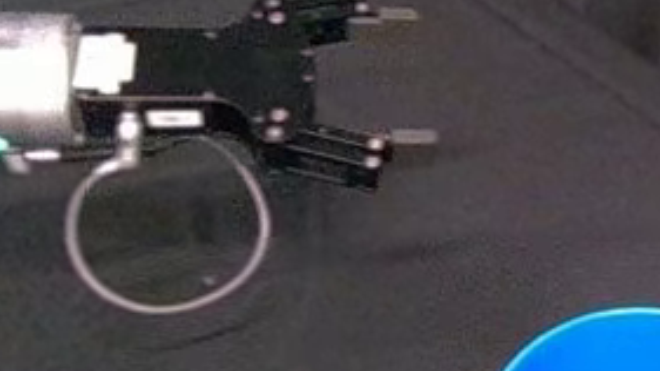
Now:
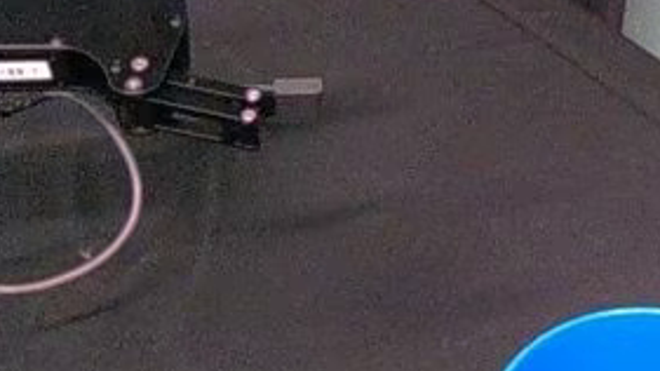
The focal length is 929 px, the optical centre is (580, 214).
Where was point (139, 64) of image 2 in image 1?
[278, 115]
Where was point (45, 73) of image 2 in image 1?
[196, 121]
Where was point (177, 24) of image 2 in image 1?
[309, 79]
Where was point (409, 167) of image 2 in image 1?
[492, 207]
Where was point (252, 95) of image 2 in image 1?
[374, 143]
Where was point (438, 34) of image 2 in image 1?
[512, 81]
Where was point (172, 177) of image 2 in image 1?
[280, 211]
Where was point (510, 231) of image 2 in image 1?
[587, 268]
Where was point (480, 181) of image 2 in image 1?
[557, 222]
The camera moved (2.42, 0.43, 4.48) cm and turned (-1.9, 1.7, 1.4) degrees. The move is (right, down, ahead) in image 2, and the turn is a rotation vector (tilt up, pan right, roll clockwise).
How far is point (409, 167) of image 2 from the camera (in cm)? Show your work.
Match in image 1: (492, 207)
Lens distortion: small
Without the rotation = (492, 207) rotated by (1.9, -1.7, -1.4) degrees = (464, 179)
Disparity in x = 464 - 409 = 55 px
Pixels from centre = 464 - 580 = -116 px
Depth = (focal length * move right - pixels from centre * move ahead) / disparity = (929 * 2.42 - (-116) * 4.48) / 55 = (2248.18 - (-519.68)) / 55 = 2767.86 / 55 = 50.3 cm
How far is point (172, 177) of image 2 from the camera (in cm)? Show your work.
Match in image 1: (280, 211)
Lens distortion: small
Without the rotation = (280, 211) rotated by (1.9, -1.7, -1.4) degrees = (249, 188)
Disparity in x = 249 - 172 = 77 px
Pixels from centre = 249 - 580 = -331 px
Depth = (focal length * move right - pixels from centre * move ahead) / disparity = (929 * 2.42 - (-331) * 4.48) / 77 = (2248.18 - (-1482.88)) / 77 = 3731.06 / 77 = 48.5 cm
